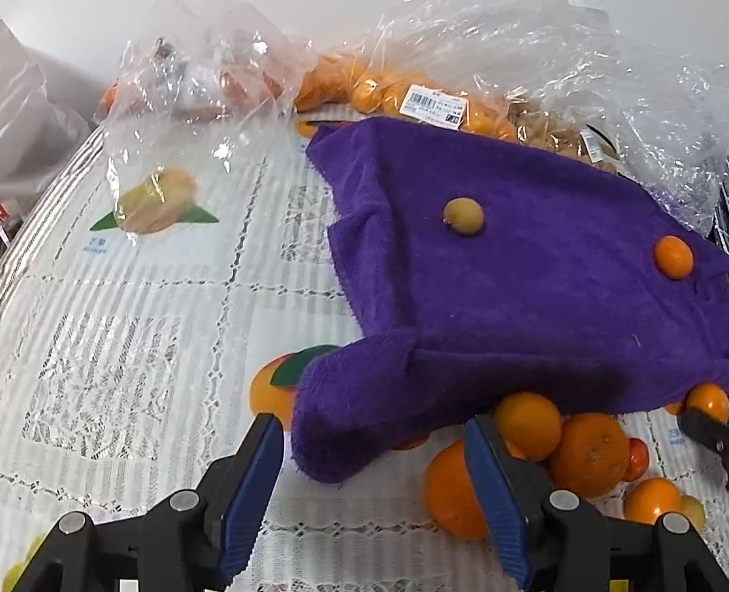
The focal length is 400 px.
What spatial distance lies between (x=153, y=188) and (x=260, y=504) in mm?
218

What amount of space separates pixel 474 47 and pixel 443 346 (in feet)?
1.089

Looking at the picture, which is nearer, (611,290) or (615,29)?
(611,290)

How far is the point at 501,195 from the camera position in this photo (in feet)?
0.988

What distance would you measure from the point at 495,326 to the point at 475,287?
0.028 m

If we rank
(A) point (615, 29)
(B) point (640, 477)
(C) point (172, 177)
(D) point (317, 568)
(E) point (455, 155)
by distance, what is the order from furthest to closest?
(A) point (615, 29) → (E) point (455, 155) → (C) point (172, 177) → (B) point (640, 477) → (D) point (317, 568)

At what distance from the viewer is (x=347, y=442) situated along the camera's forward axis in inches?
5.78

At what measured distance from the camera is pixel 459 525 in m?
0.128

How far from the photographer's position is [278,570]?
0.124 metres

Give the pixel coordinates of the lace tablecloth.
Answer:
(119, 377)

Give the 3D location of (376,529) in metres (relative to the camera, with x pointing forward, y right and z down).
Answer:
(0.141, 0.004, 0.093)

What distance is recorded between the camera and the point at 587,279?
25.3 centimetres

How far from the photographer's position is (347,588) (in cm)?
12.3

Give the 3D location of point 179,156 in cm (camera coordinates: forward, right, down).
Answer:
(24.9, -13.0, -10.0)

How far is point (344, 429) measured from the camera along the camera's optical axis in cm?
14.4

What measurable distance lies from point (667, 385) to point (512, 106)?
314 millimetres

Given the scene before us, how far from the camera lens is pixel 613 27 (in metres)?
0.335

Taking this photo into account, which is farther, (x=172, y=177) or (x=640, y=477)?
(x=172, y=177)
